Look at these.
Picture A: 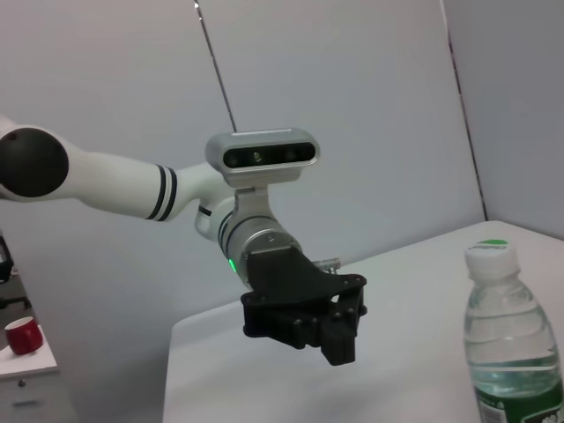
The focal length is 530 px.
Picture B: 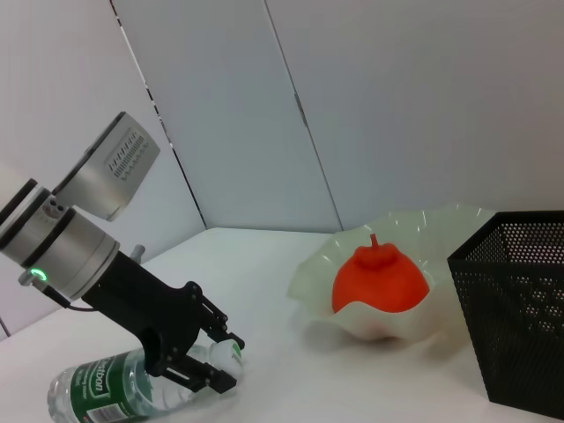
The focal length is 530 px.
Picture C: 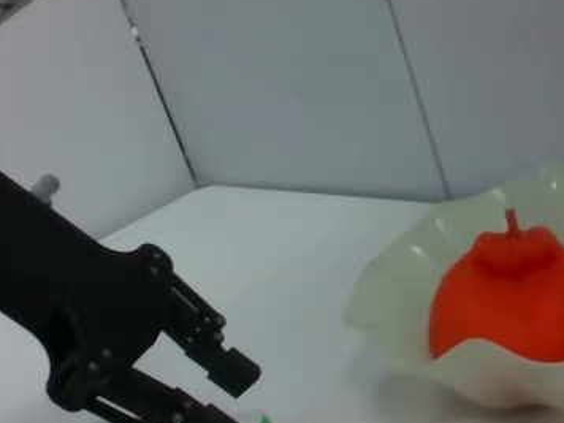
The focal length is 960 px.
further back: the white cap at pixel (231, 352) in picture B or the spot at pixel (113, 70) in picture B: the spot at pixel (113, 70) in picture B
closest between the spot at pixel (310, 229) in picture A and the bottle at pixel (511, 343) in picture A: the bottle at pixel (511, 343) in picture A
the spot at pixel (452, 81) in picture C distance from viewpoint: 698 mm
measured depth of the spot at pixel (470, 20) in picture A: 858 mm
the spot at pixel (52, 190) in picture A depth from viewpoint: 470 mm
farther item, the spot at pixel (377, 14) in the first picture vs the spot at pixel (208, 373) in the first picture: the spot at pixel (377, 14) in the first picture
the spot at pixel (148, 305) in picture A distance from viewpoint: 889 mm
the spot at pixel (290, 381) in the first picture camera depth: 614 mm
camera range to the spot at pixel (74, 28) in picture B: 938 mm
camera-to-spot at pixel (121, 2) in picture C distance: 1025 mm
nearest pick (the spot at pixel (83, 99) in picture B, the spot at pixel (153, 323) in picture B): the spot at pixel (153, 323) in picture B
